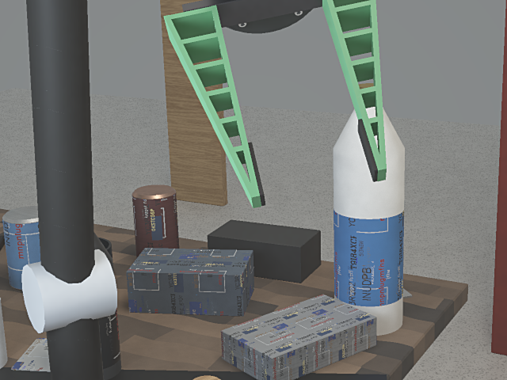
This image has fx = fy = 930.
Query: please estimate depth for the box near <272, 248>
No need to be exact.
Result: around 135 centimeters
Query: In this image, which is closer: the surface at <489, 146> or the can near <155, 218>?
Result: the can near <155, 218>
Query: Let me check the distance from the bottle near <369, 226> to the can near <155, 218>. No need to be exact.
Result: around 38 centimeters
Query: distance from camera to the surface at <128, 282>? No need to be exact.
Result: around 125 centimeters
Query: Distance, the surface at <26, 259> to the box near <272, 248>? No need to be exact.
Result: around 35 centimeters
Query: The surface at <19, 178> from the surface at <300, 329>, distance? No need to be exact.
Result: around 369 centimeters
Query: The bottle near <369, 226> nearer to the lens than the surface at <201, 191>? Reply YES or NO.
Result: YES
